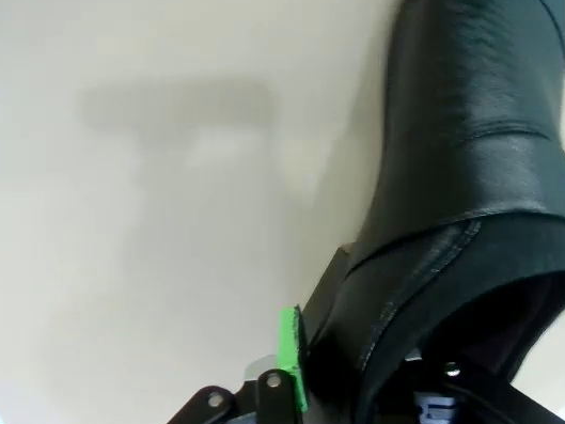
Operator: does the shoe at (471, 161) exceed 50 mm in distance from the camera
Write 1 for yes and 0 for no.
Robot: 1
Operator: Work out how far the point at (2, 280) is from the camera's viewpoint.
Robot: The depth is 155 mm.
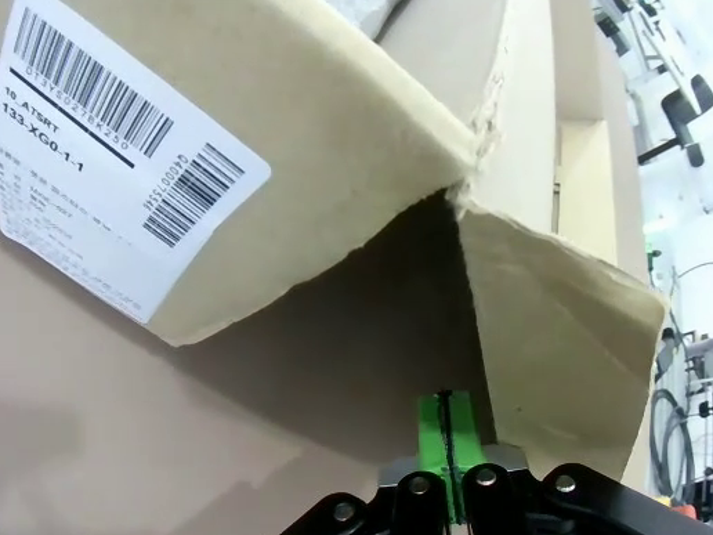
Operator: does the white barcode label at (109, 140) exceed 35 mm in distance from the camera
Write 1 for yes and 0 for no.
Robot: 1
Operator: Work out how far the point at (84, 96) is from the camera's viewpoint.
Robot: The depth is 66 mm.
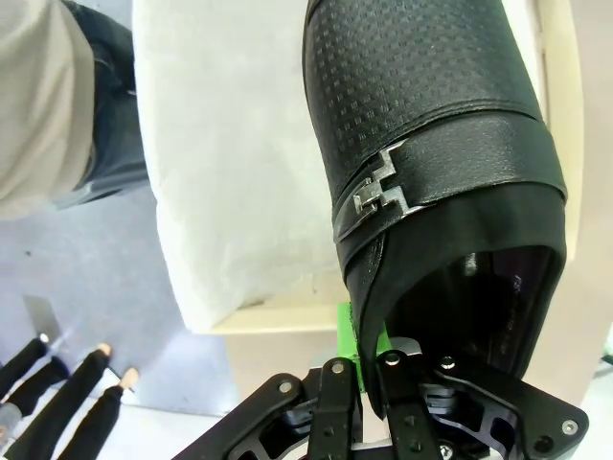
Operator: does the shoe at (422, 125) exceed 200 mm in distance from the camera
Write 1 for yes and 0 for no.
Robot: 0
Operator: Work out how far the point at (141, 61) is from the camera's viewpoint.
Robot: The depth is 226 mm.
